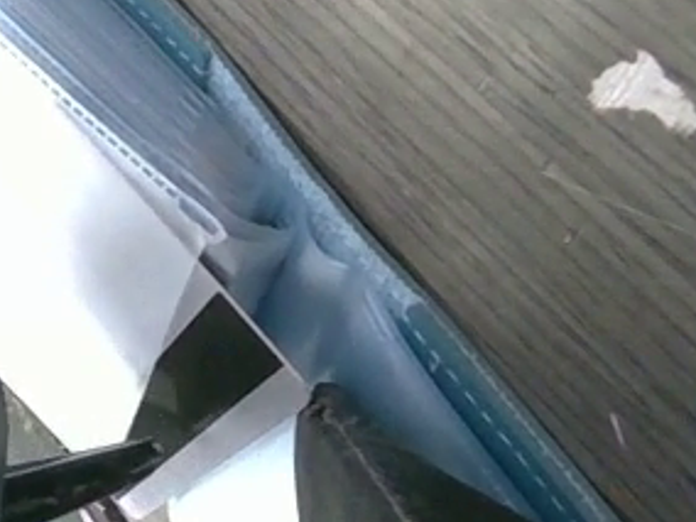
> Distance from camera to the spot at (x=491, y=354): does it exceed 30 cm? Yes or no?
no
> In this image, which is closer: the spot at (x=464, y=94) or the spot at (x=74, y=148)?
Closer: the spot at (x=464, y=94)
> Between the spot at (x=189, y=241) and the spot at (x=385, y=170), how far is it?
approx 2.7 cm
> Work out how far the spot at (x=461, y=366) is from the camera's viewpoint.
Maybe 12.7 cm.
